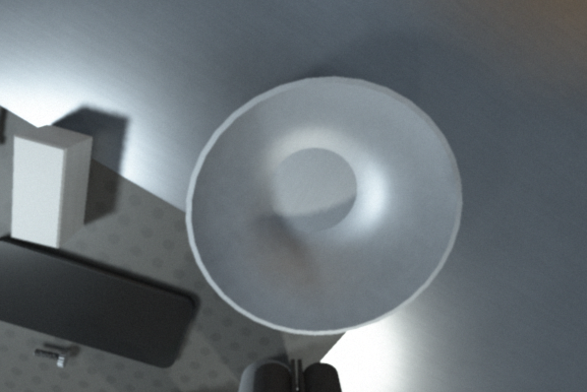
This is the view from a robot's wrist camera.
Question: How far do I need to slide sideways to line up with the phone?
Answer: 15.6 centimetres left

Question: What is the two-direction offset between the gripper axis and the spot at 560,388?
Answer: 25.7 centimetres right / 18.2 centimetres down

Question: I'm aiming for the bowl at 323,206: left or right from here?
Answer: Right

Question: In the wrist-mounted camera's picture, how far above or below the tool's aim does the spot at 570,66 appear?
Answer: 8.9 centimetres up

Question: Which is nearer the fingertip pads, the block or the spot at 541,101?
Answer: The block

